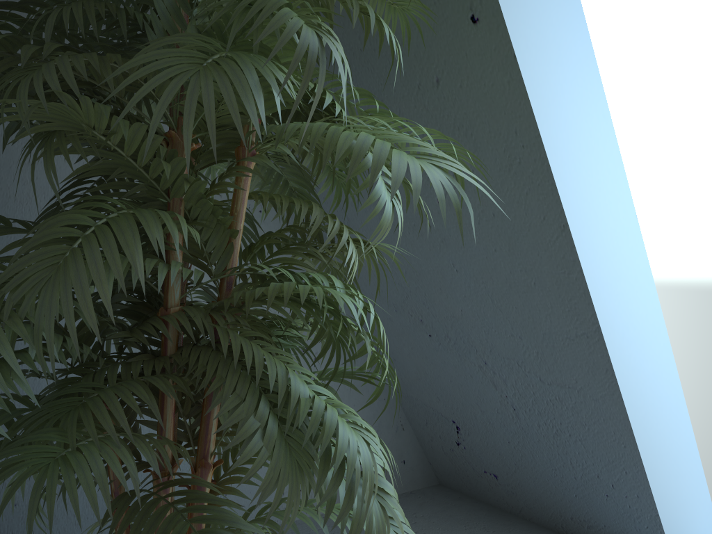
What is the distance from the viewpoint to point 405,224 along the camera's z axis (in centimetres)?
203

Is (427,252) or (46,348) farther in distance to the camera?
(427,252)

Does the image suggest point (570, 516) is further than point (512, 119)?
Yes

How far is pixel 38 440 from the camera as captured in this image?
0.70 meters

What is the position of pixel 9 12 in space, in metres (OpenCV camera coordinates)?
(-0.56, -0.41, 1.00)

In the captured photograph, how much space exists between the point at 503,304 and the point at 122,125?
4.77 ft

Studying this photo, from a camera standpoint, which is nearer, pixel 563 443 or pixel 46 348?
pixel 46 348

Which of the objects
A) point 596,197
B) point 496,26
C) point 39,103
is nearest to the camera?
point 39,103

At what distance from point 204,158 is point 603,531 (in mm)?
2061

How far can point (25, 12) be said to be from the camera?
102cm

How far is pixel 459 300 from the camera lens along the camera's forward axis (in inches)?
81.3

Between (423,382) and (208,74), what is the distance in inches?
82.6

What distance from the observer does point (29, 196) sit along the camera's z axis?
1786 millimetres

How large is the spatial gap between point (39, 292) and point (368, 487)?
1.53 ft

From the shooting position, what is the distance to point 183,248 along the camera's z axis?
906 millimetres

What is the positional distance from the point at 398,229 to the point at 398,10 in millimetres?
955

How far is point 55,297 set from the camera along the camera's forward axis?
0.66 metres

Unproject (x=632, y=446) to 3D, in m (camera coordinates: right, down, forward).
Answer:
(0.85, 0.55, 1.90)

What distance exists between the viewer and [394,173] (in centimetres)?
63

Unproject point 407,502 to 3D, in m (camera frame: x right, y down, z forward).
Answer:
(0.23, 1.04, 2.72)

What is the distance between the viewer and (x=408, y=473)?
2.85m

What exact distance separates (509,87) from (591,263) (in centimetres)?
53

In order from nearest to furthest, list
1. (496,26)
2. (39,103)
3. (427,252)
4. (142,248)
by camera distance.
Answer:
(39,103), (142,248), (496,26), (427,252)
